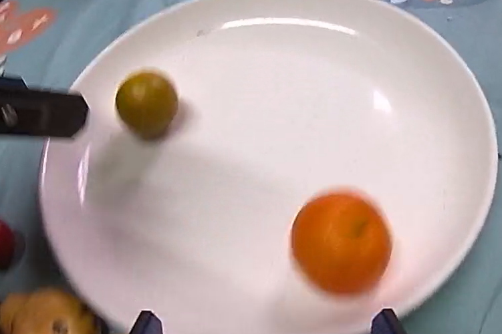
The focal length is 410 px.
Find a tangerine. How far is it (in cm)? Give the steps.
Pixel: (339, 237)
Edge pixels: (341, 192), (341, 294)
Span in pixels = 294 - 192 = 102 px
Physical span ≈ 4.4 cm
Depth = focal length × physical span / span in pixels = 410 × 4.4 / 102 = 17.7 cm
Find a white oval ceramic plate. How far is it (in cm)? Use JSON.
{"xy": [309, 89], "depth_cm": 25.0}
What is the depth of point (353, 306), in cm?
17.2
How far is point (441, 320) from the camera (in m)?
0.18
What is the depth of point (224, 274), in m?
0.20
